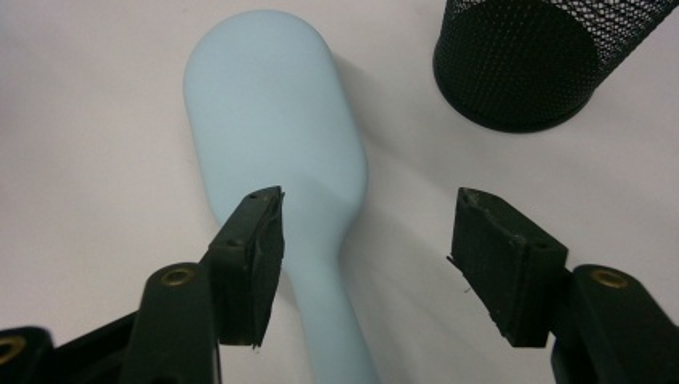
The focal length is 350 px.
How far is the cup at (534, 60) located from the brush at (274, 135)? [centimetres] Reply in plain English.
It comes to 10.6 cm.
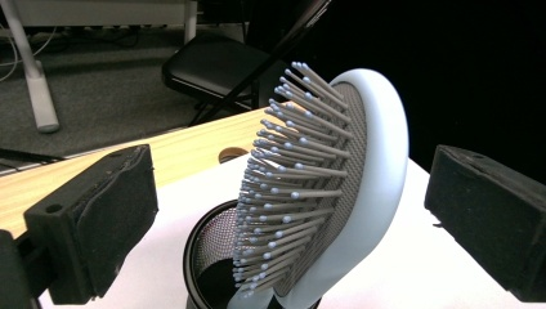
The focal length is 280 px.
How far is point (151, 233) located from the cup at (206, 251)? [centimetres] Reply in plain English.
It comes to 8.7 cm.
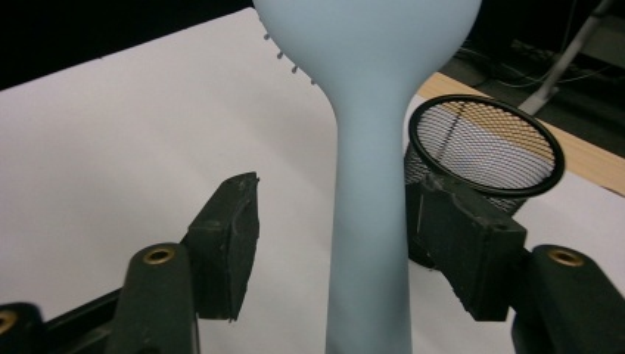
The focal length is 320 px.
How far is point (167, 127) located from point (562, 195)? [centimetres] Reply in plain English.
It comes to 39.0 cm.
